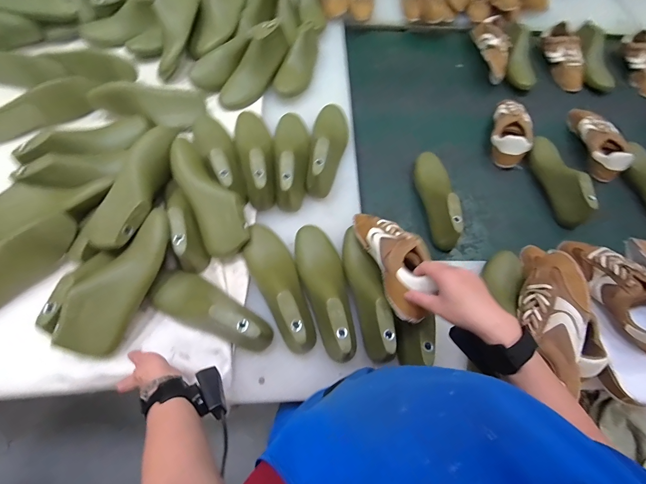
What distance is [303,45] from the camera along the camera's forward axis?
0.804 metres

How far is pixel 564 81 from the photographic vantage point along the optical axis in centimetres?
97.8

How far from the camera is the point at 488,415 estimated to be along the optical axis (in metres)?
0.213

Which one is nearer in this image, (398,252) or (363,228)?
(398,252)

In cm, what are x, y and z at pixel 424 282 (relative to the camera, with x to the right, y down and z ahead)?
(14.0, 5.6, 43.1)

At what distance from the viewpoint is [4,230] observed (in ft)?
1.926

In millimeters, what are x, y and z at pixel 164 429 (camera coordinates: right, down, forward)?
(-181, 215, 356)

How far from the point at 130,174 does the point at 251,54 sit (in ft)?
1.445

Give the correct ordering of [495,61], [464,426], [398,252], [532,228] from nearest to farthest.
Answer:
[464,426] → [398,252] → [532,228] → [495,61]

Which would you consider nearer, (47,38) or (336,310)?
(336,310)

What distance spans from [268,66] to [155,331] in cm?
67.2

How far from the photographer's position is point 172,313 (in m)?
0.539

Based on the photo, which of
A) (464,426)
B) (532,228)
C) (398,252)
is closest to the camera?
(464,426)

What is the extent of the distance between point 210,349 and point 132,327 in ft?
0.484

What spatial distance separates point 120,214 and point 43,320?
7.60 inches

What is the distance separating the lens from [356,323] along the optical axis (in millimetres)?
558

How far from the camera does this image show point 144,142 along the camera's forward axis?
60.6 cm

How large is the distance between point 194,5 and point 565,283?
40.70 inches

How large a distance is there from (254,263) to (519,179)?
0.682m

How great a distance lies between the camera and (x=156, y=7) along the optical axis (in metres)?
0.788

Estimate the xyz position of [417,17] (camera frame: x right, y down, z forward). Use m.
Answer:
(0.303, -0.717, 0.992)

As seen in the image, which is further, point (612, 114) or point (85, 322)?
point (612, 114)

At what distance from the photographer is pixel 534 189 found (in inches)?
30.36
